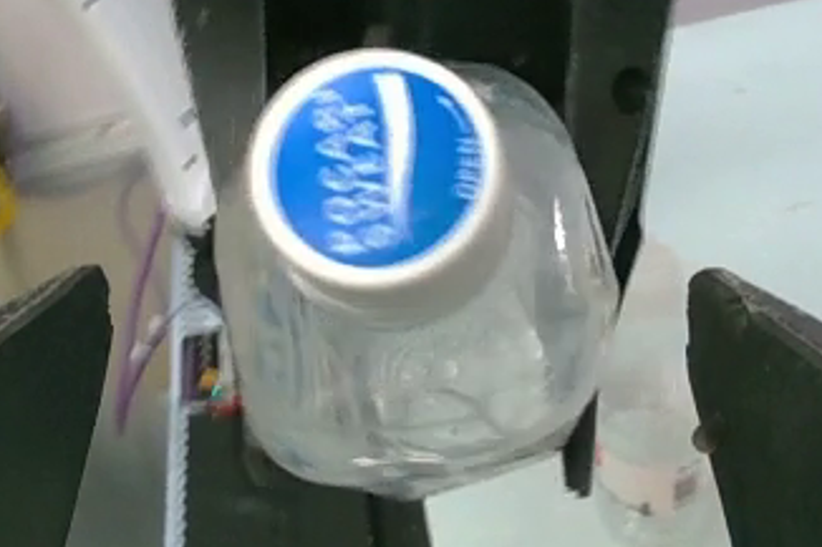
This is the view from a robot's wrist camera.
Q1. Is the claim 'the large bottle at [654, 477] is not on the right side of the photo' correct?
A1. No.

Q2. If you cropped rows off the bottom of the photo one at a time, which of the large bottle at [654, 477] or the white cap at [379, 187] would disappear first?
A2. The large bottle.

Q3. If the photo is rotated 90 degrees clockwise, which ends up farther left: the white cap at [379, 187] or the large bottle at [654, 477]?
A3. The large bottle.

Q4. If this photo were mirrored horizontally, which would appear on the left, the white cap at [379, 187] or the large bottle at [654, 477]?
A4. The large bottle.

